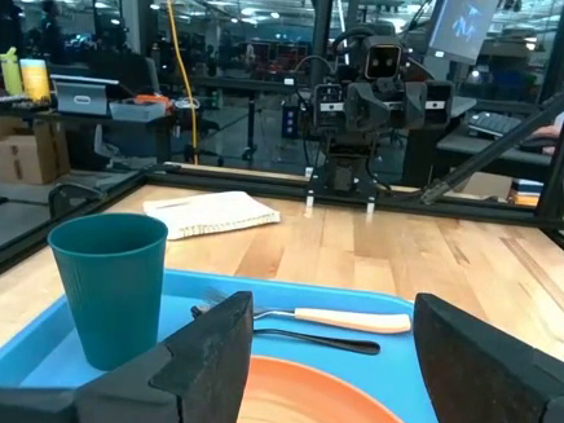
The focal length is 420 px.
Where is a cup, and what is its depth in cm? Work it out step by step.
Position in the image: (110, 285)
Opposite edges: (69, 302), (163, 271)
Size in pixels = √((163 - 69)² + (302 - 271)²) = 99 px
Physical size ≈ 6.9 cm
Distance = focal length × physical size / size in pixels = 420 × 6.9 / 99 = 29.3 cm
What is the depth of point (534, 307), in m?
0.494
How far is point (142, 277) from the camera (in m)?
0.306
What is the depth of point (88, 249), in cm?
33.6
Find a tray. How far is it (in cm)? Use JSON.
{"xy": [38, 361], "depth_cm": 32.2}
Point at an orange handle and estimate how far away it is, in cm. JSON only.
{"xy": [365, 322], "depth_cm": 40.6}
